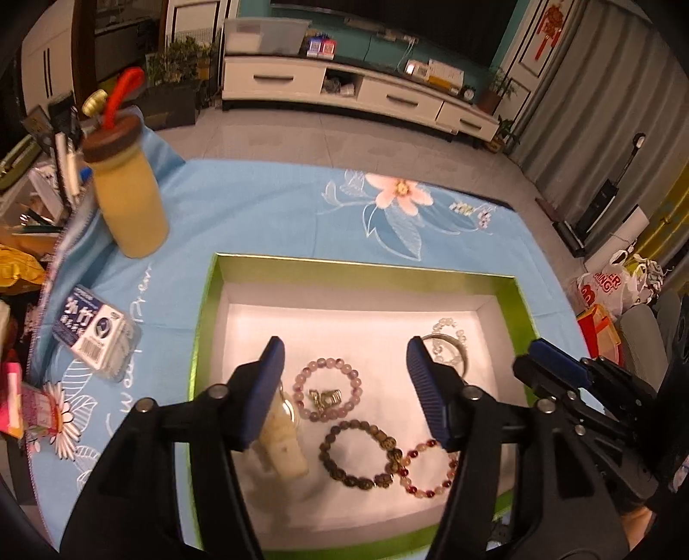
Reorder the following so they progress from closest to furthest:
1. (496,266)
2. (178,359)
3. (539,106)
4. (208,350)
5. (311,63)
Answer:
1. (208,350)
2. (178,359)
3. (496,266)
4. (311,63)
5. (539,106)

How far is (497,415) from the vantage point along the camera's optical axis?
0.06 metres

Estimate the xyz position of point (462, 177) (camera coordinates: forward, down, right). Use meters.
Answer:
(1.508, -0.615, 0.762)

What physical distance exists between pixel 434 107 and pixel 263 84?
1147 millimetres

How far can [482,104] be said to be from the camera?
1662 millimetres

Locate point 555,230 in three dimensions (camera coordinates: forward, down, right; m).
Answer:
(1.542, -0.328, 1.631)

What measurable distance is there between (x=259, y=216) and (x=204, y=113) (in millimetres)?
1549

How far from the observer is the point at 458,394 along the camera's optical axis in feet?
0.25

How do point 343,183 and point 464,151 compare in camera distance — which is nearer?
point 343,183

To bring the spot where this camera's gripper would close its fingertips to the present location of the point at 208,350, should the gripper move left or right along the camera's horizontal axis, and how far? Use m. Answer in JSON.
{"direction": "left", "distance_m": 0.089}

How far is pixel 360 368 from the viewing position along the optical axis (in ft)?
0.72

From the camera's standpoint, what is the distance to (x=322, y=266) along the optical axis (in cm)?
18.7

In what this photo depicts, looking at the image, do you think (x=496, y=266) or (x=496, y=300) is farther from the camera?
(x=496, y=266)

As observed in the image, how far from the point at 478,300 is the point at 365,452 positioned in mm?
193

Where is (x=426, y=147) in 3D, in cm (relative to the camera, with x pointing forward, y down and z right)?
(162.4, -86.8, 56.8)

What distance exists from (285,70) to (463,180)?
1283 mm

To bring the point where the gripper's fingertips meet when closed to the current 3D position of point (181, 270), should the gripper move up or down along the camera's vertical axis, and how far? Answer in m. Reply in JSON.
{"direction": "up", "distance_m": 0.037}

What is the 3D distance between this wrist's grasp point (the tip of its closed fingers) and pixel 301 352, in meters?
0.10

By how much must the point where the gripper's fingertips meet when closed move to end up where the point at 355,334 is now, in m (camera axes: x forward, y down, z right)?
(0.106, 0.021, 0.011)

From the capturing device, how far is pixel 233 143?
44.91 inches

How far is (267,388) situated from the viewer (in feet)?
0.29

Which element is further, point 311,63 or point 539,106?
point 539,106

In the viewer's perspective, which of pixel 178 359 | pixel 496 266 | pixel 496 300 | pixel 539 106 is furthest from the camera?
pixel 539 106

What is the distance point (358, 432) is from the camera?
185mm

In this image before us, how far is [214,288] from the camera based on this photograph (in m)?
0.17

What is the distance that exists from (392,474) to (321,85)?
172.4cm
